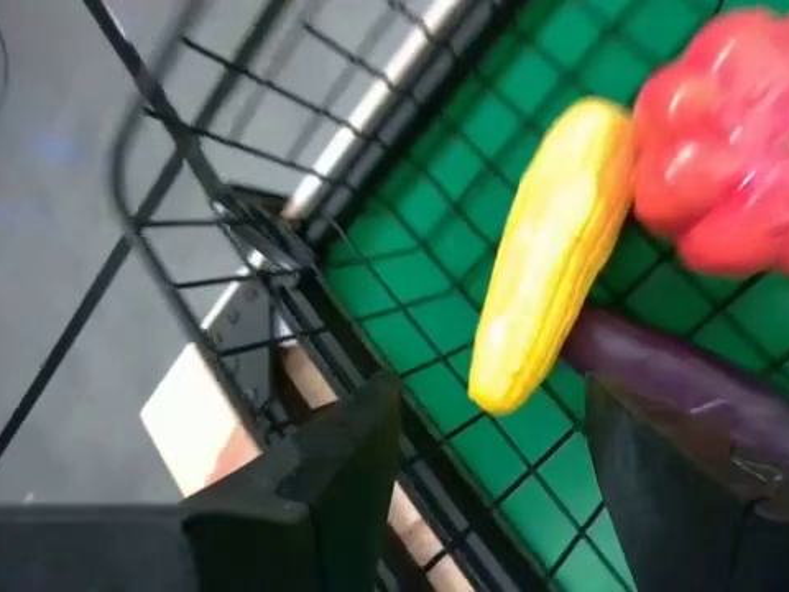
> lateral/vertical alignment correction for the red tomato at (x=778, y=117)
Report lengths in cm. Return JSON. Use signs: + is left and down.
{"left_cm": -8.0, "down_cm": -5.3}
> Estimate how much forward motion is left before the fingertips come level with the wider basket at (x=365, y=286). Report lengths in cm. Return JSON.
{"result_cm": 17.4}
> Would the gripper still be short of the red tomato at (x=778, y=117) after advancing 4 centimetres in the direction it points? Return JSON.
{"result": true}
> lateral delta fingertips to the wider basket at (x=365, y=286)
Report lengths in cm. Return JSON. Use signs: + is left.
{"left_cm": 5.3}
